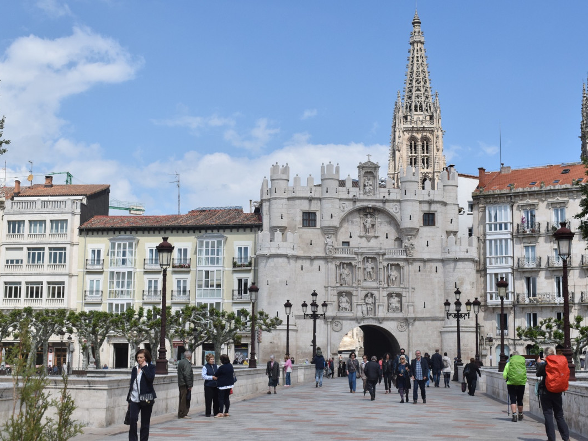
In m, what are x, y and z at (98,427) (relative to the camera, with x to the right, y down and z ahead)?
(-4.08, 4.32, 17.17)

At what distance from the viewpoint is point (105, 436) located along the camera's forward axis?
52.6 ft

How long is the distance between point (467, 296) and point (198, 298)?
23.2 metres

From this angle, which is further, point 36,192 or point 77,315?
point 36,192

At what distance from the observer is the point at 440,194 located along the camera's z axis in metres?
72.7

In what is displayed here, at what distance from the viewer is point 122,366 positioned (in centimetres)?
7029

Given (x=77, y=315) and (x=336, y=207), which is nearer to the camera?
(x=77, y=315)

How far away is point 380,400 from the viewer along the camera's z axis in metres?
28.4

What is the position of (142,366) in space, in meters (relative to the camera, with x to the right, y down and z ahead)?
(-2.70, 2.59, 14.63)

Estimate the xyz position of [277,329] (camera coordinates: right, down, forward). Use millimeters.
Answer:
(-1323, 9048, 67902)

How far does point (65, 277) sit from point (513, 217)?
39.1 meters

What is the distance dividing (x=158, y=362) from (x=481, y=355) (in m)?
54.3

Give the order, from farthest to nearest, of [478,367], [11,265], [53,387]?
[11,265], [478,367], [53,387]

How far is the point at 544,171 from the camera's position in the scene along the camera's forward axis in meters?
74.1

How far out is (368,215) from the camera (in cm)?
7197

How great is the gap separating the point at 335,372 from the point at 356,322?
4781 mm

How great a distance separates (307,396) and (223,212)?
4566 cm

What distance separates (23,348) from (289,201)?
196 feet

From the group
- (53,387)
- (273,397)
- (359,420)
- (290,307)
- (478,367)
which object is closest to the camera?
(53,387)

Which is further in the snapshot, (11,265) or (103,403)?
(11,265)

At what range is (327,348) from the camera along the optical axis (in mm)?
68903

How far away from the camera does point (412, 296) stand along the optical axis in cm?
7086

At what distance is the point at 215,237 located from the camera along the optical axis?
72.3m
